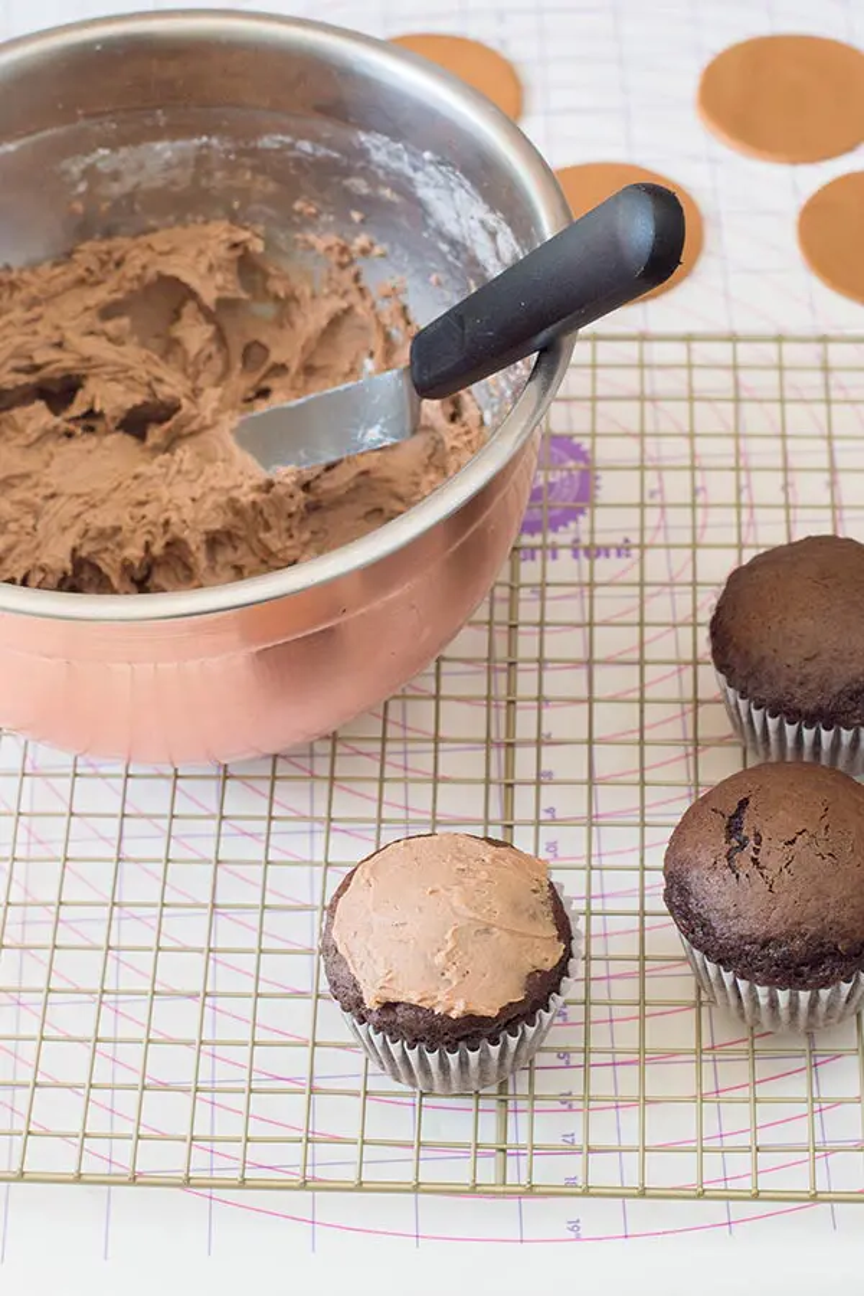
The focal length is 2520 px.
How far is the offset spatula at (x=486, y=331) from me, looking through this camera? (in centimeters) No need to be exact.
That's 74 centimeters.
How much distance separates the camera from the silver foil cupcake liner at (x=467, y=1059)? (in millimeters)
Approximately 747 millimeters.
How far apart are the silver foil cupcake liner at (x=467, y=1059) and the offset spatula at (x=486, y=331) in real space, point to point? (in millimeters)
It comes to 215 millimeters.
